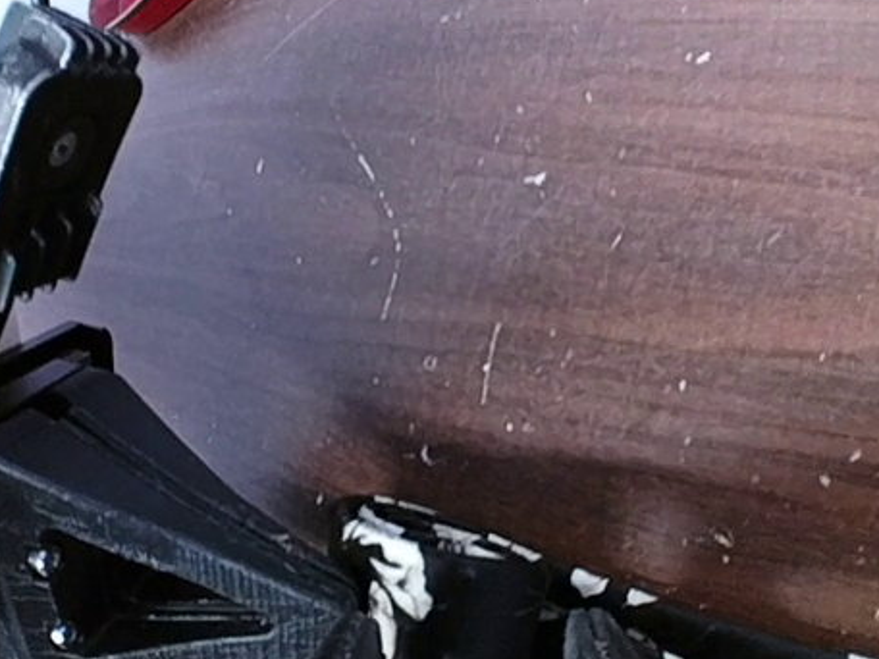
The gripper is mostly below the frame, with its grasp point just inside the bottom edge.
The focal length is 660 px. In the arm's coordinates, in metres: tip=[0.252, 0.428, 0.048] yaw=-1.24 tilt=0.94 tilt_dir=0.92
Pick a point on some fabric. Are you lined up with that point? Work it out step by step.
Fabric: at (467, 604)
Where the gripper would land if lowered straight down: (479, 641)
Error right in the picture ~ -0.001 m
Error up in the picture ~ 0.006 m
Picture right, in the arm's axes = (cos(yaw), sin(yaw)) = (cos(-1.24), sin(-1.24)) = (0.325, -0.946)
Picture up, in the arm's axes = (-sin(yaw), cos(yaw)) = (0.946, 0.325)
Move = error right * picture right + error up * picture up = -0.001 * (0.325, -0.946) + 0.006 * (0.946, 0.325) = (0.005, 0.003) m
Target = tip + move = (0.252, 0.428) + (0.005, 0.003) = (0.257, 0.431) m
Distance to move = sqrt(0.005**2 + 0.003**2) = 0.006 m
Lined up (within 0.02 m)? 0.006 < 0.02, so yes
